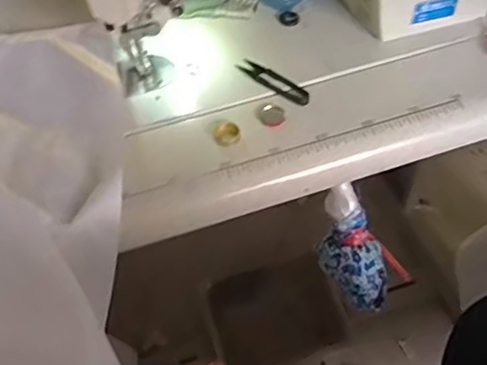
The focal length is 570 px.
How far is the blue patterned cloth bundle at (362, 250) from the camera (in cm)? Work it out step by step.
Edges: (324, 200), (386, 298)
Physical span ≈ 15.2 cm
Span in pixels = sqrt((386 - 324)^2 + (298 - 200)^2) = 116 px
Distance = focal length * physical span / span in pixels = 570 * 15.2 / 116 = 74.7 cm
